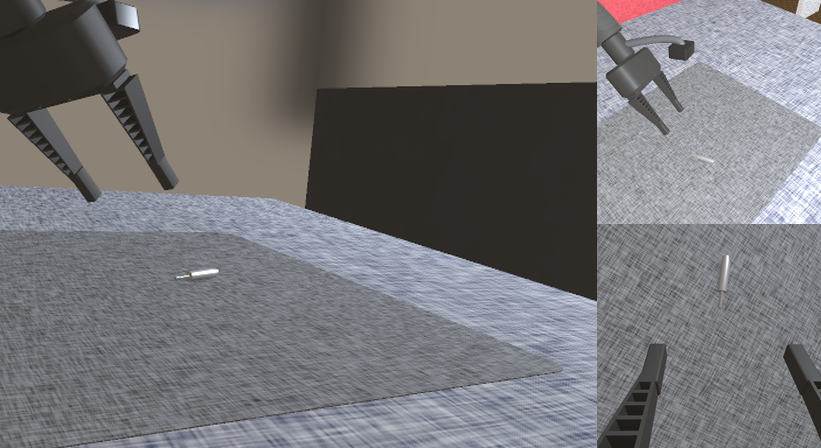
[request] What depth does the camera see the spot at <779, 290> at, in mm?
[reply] Around 251 mm
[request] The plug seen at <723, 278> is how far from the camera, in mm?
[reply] Around 220 mm
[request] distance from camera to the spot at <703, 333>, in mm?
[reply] Around 225 mm
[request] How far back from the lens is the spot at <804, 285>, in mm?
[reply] Around 262 mm
